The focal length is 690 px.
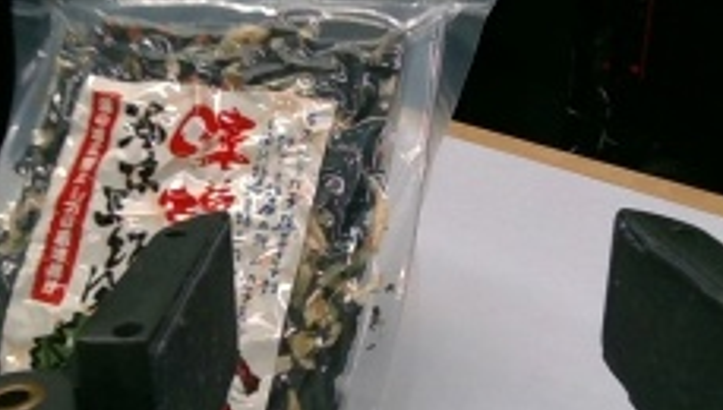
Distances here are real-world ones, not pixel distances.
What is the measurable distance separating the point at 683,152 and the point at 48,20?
192.3 cm

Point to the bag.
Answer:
[213, 197]

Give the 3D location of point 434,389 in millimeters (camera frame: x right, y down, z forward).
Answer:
(31, 80, 297)

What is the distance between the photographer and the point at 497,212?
449mm

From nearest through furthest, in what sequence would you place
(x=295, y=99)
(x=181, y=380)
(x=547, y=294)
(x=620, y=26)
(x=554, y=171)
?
(x=181, y=380), (x=295, y=99), (x=547, y=294), (x=554, y=171), (x=620, y=26)

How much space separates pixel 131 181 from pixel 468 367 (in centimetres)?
16.7

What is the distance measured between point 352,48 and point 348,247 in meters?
0.072

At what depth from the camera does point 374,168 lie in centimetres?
22.6

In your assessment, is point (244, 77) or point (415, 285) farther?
point (415, 285)

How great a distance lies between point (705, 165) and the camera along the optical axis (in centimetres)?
178.1

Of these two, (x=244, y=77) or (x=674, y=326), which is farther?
(x=244, y=77)

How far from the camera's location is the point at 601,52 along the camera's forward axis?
1935mm

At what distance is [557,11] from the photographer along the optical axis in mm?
1580

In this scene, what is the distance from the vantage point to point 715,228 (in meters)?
0.417

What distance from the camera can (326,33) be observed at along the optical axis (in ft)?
0.808

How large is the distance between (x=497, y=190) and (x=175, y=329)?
0.423 metres

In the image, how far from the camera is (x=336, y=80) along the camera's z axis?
23.9 centimetres

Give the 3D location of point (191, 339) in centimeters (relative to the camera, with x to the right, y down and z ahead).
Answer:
(-1.9, 1.5, 7.8)
